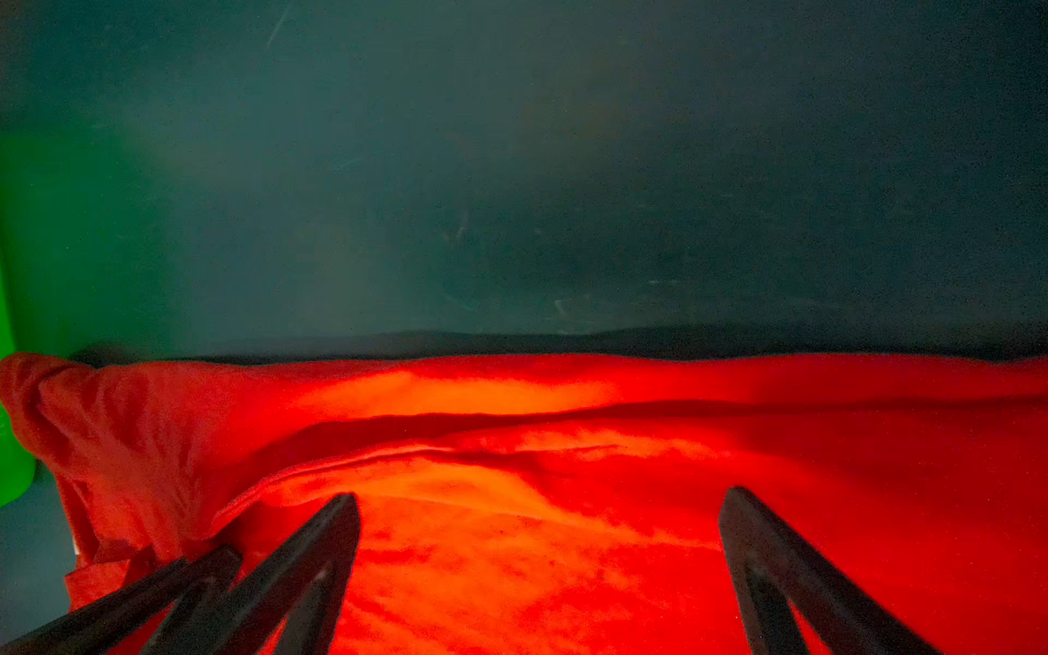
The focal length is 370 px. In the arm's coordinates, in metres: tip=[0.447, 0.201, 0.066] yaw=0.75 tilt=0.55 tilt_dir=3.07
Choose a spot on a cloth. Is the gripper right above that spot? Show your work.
Cloth: at (540, 478)
Where the gripper would land: (566, 452)
Error right in the picture ~ -0.010 m
Error up in the picture ~ -0.011 m
Picture right, in the arm's axes = (cos(yaw), sin(yaw)) = (cos(0.75), sin(0.75)) = (0.732, 0.682)
Picture up, in the arm's axes = (-sin(yaw), cos(yaw)) = (-0.682, 0.732)
Move = error right * picture right + error up * picture up = -0.010 * (0.732, 0.682) + (-0.011) * (-0.682, 0.732) = (0.000, -0.015) m
Target = tip + move = (0.447, 0.201) + (0.000, -0.015) = (0.447, 0.186) m
Distance to move = sqrt(0.000**2 + (-0.015)**2) = 0.015 m
Lined up (within 0.02 m)? 0.015 < 0.02, so yes
